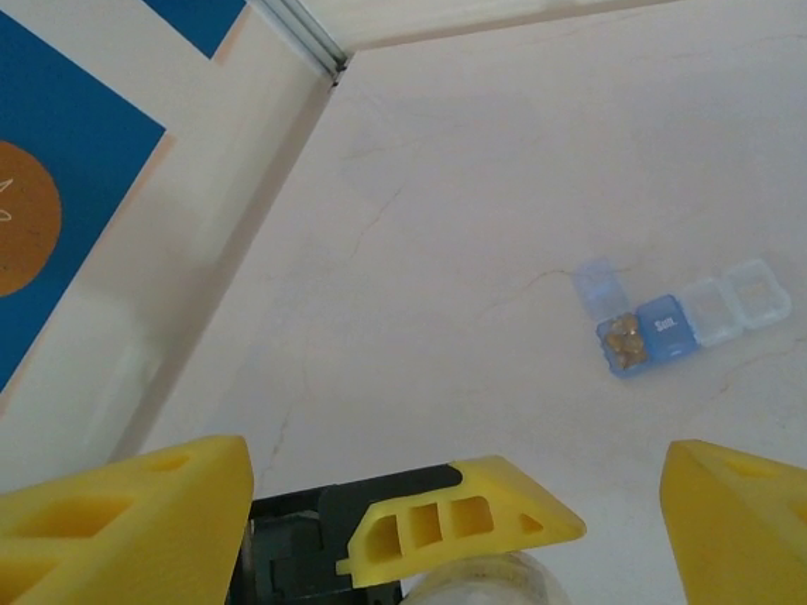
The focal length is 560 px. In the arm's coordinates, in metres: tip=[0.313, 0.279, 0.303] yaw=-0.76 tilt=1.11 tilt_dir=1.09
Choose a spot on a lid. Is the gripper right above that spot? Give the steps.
Lid: pixel (600, 291)
Where the gripper would land: (587, 520)
Gap right in the image ≈ -0.034 m (measured in the arm's xy plane; from this camera angle, the point appears right of the landing spot)
Gap up in the image ≈ 0.188 m
Image right, in the arm's axes = (cos(yaw), sin(yaw)) = (cos(-0.76), sin(-0.76)) = (0.725, -0.689)
Image up, in the arm's axes = (-sin(yaw), cos(yaw)) = (0.689, 0.725)
Move = gap right * image right + gap up * image up = -0.034 * (0.725, -0.689) + 0.188 * (0.689, 0.725) = (0.105, 0.160) m
Goal = tip + move = (0.313, 0.279) + (0.105, 0.160) = (0.418, 0.439) m
Distance to move = sqrt(0.105^2 + 0.160^2) = 0.191 m
Lined up (within 0.02 m)? 0.191 >= 0.02, so no
